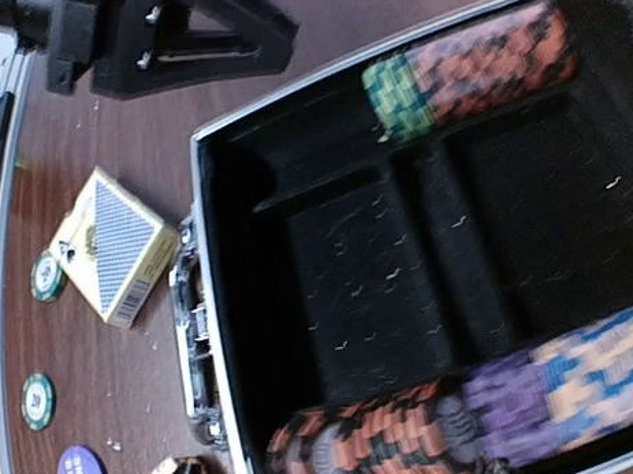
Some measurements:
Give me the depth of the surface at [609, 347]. about 122mm
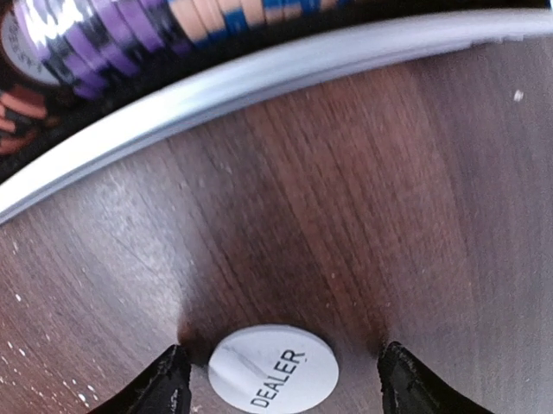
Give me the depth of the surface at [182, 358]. about 86mm
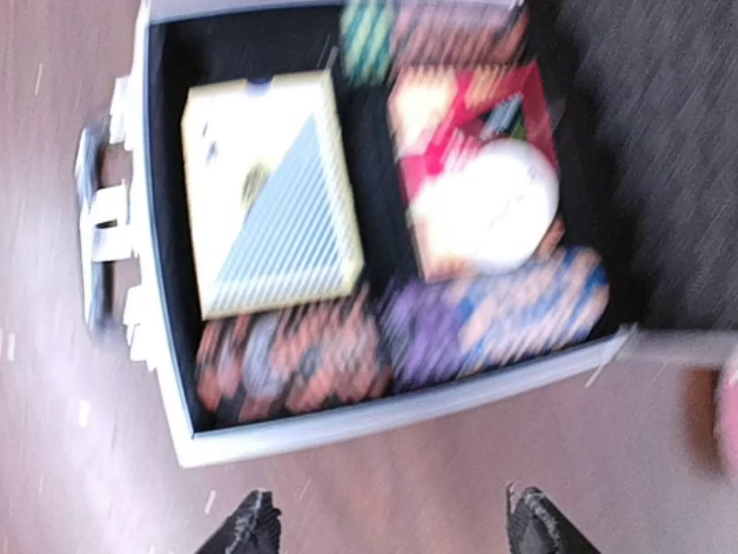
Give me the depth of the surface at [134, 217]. about 172mm
